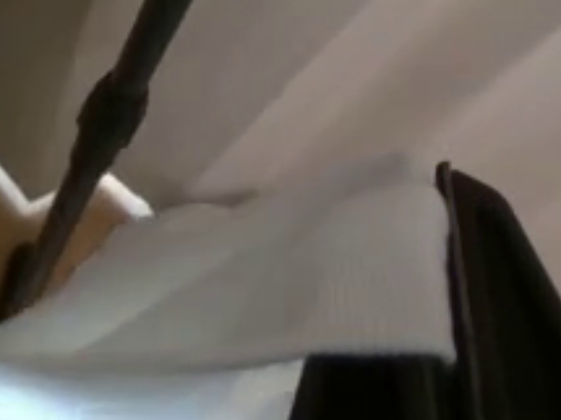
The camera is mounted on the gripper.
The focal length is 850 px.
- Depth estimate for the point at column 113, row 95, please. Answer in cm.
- 49.8 cm.
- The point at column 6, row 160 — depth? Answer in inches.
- 51.2 in.
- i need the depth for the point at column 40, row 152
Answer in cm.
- 119.9 cm.
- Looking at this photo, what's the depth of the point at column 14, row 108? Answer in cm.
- 117.3 cm.
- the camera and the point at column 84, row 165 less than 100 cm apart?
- Yes.
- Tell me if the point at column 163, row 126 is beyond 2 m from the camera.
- No.
